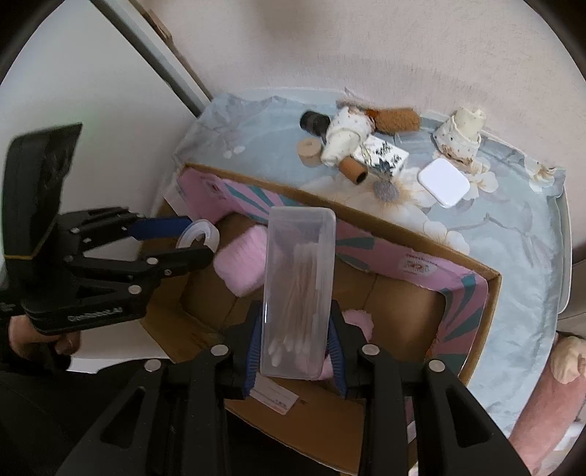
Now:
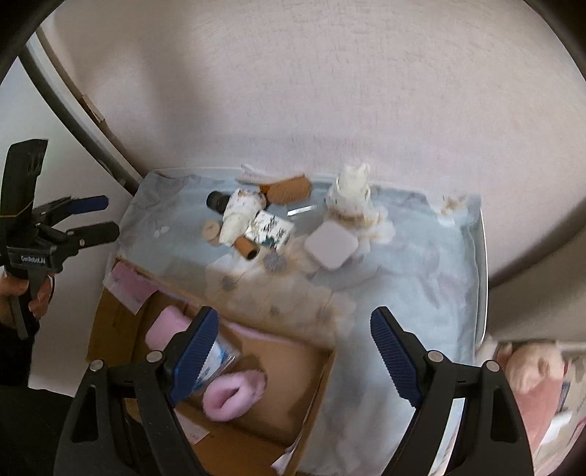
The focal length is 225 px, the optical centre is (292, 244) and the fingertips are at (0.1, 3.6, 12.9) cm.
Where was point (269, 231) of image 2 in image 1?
[382, 155]
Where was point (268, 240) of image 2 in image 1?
[382, 163]
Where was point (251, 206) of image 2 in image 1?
[363, 126]
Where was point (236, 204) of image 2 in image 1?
[347, 120]
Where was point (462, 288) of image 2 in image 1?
[549, 254]
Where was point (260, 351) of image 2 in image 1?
[368, 286]
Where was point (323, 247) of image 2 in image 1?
[439, 182]
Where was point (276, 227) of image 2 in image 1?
[390, 153]
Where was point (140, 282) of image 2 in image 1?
[212, 199]
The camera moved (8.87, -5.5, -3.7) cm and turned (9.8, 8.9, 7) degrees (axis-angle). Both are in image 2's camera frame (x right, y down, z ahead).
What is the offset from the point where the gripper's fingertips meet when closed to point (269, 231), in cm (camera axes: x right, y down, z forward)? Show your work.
Match in image 1: (382, 155)
Lens distortion: too large to triangulate
Depth by eye ≈ 31.2 cm
Right of the camera = (x − centre x) × depth / focal length = (269 − 292) × 31.2 / 225 = -3.2 cm
Down from the camera = (y − centre y) × depth / focal length = (231 − 244) × 31.2 / 225 = -1.8 cm
From the fingertips = (right, down, depth) − fingertips = (-3.2, -1.8, 31.2) − (0.1, 3.6, 12.9) = (-3.3, -5.4, 18.3) cm
Between the fingers? no
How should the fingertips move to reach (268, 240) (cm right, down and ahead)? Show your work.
Match in image 1: (382, 163)
Lens distortion: too large to triangulate
Depth by eye ≈ 30.5 cm
Right of the camera ≈ -3.4 cm
Down from the camera ≈ -0.5 cm
From the fingertips = (right, down, depth) − fingertips = (-3.4, -0.5, 30.5) − (0.1, 3.6, 12.9) = (-3.5, -4.1, 17.6) cm
Between the fingers? no
